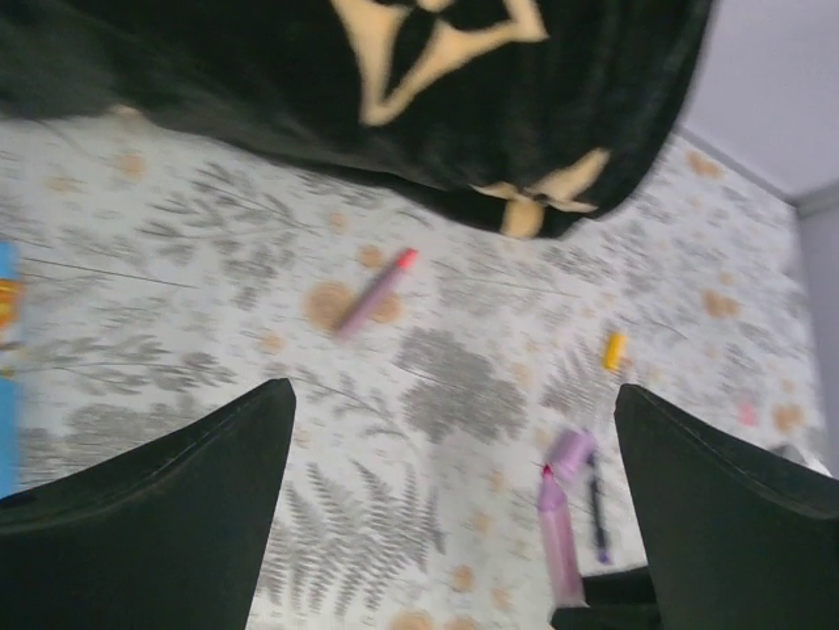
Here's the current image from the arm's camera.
Prompt: If the arm carries something sideways from the lilac pen at (375, 294) to the lilac-pink pen at (557, 534), which direction does it move across the picture, right or left?
Response: right

Prompt: Suppose the photo is turned upside down. Does the lilac pen at (375, 294) end up nearer the top than the lilac cap at (576, 445)?
Response: no

Prompt: Hooking the lilac cap at (576, 445) and towing it leftward across the picture would take it which way, toward the centre or away from the centre?
Response: toward the centre

Prompt: If the lilac-pink pen at (557, 534) and the lilac pen at (375, 294) were both pushed leftward across the camera's view, which of the lilac pen at (375, 294) or the lilac-pink pen at (557, 534) would be in the lead?
Response: the lilac pen

Prompt: To make 'the lilac-pink pen at (557, 534) is ___ the camera than the lilac cap at (576, 445)' true, which would you put in the blank, farther from or closer to?
Response: closer to

